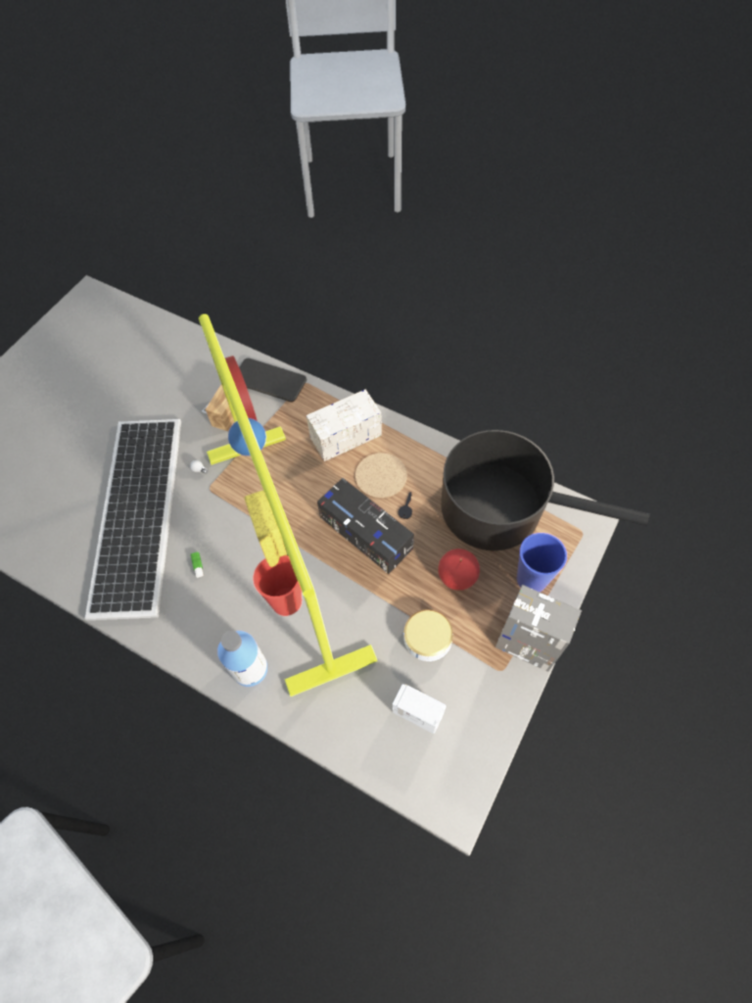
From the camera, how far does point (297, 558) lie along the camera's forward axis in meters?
0.888

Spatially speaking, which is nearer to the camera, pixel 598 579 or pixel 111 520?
pixel 111 520

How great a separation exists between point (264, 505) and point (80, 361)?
83.9 centimetres

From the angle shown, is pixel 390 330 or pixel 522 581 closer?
pixel 522 581

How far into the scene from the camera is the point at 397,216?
3.008 metres

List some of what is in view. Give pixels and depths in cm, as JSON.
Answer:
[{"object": "pot", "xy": [506, 491], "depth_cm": 136.2}]

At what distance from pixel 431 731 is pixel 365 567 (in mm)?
318

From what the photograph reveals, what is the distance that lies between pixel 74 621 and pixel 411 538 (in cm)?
137.2

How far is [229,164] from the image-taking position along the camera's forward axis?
126.29 inches

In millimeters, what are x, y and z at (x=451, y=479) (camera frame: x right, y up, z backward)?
(151, 44, -1378)

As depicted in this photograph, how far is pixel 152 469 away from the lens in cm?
139.0

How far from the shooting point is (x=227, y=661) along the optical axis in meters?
1.087

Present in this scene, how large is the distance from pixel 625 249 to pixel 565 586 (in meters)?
2.131

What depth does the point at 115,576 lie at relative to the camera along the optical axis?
50.46 inches

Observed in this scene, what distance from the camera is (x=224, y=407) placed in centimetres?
140.9

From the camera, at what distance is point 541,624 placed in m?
1.065

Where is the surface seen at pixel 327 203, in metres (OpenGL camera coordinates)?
(-0.215, 1.322, -3.061)

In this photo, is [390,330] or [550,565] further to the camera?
[390,330]
